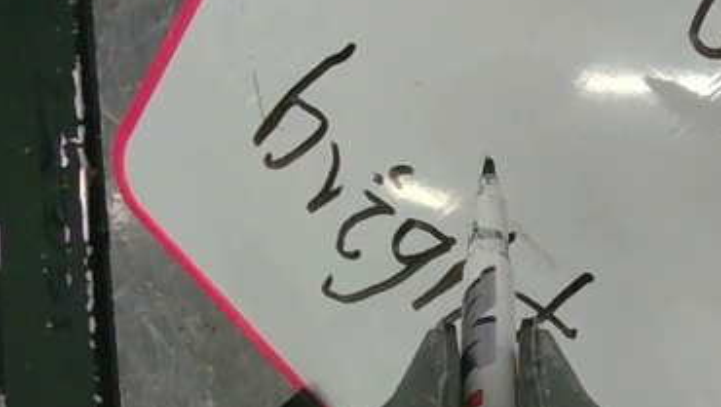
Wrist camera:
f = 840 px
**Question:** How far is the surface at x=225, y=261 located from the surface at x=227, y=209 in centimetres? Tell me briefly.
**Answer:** ~2 cm

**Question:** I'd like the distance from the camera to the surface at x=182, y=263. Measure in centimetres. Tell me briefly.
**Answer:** 36 cm.

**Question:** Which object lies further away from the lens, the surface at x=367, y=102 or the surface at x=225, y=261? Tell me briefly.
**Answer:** Looks like the surface at x=225, y=261.

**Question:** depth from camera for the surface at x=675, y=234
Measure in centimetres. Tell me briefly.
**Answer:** It's about 24 cm away.

